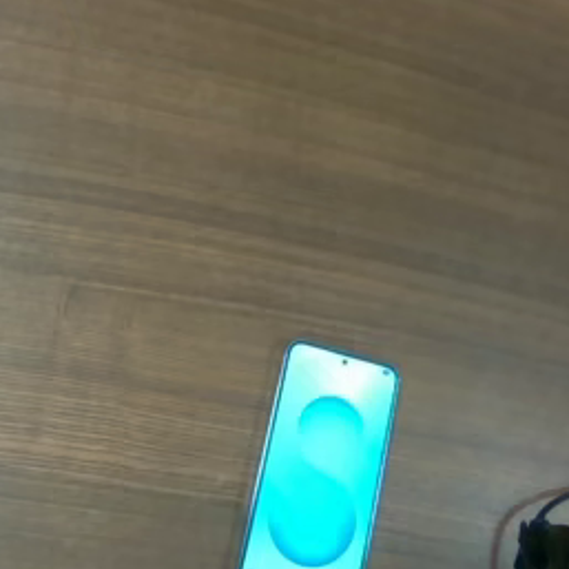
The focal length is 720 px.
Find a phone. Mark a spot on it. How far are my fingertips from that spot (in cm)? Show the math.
Where the fingertips would meet: at (189, 557), depth ≈ 9.5 cm
Phone: at (335, 399), depth ≈ 41.4 cm
Forward = object depth - fingertip depth = 41.4 - 9.5 = 31.9 cm
Right of the fingertips ≈ 8.1 cm
Down from the fingertips ≈ 2.2 cm
Distance = √(forward² + right² + down²) = √(31.9² + 8.1² + 2.2²) = 33.0 cm
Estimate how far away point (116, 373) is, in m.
0.399
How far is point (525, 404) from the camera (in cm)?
44.7
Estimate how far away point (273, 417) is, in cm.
41.1
